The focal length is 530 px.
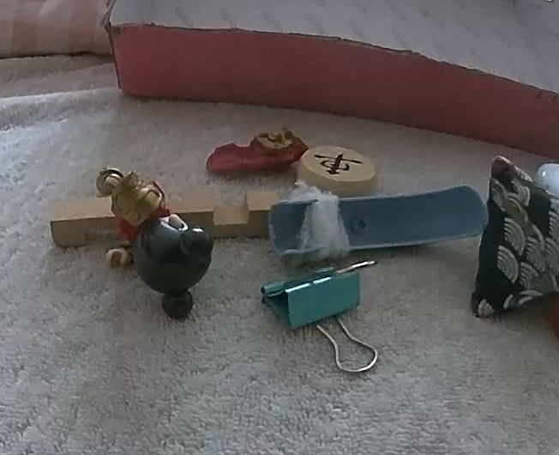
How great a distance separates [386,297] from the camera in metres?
0.164

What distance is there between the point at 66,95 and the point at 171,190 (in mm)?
108

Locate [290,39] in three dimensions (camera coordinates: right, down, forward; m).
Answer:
(0.007, -0.087, 0.233)

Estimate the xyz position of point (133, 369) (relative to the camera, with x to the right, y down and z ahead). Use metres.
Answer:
(-0.038, 0.037, 0.129)

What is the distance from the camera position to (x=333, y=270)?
161 mm

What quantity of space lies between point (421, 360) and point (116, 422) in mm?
86

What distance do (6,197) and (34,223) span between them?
0.025 m

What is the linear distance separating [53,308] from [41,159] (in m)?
0.094

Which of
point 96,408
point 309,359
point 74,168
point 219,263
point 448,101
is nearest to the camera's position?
point 96,408

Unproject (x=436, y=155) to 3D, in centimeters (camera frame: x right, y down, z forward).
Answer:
(7.8, -3.7, 25.3)

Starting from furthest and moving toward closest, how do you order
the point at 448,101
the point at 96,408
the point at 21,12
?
1. the point at 21,12
2. the point at 448,101
3. the point at 96,408

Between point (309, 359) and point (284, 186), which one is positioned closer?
point (309, 359)

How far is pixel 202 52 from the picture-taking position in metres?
0.239

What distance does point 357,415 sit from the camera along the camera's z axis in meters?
0.127

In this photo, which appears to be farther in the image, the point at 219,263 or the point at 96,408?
the point at 219,263

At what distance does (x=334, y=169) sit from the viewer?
20.1 centimetres

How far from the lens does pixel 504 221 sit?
6.32 inches

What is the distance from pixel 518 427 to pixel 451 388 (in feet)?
0.076

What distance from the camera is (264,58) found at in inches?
9.56

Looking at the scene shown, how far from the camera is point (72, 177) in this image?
0.658 feet

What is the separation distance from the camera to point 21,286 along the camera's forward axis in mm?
148

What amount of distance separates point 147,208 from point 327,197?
0.195ft

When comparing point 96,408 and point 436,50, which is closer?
point 96,408
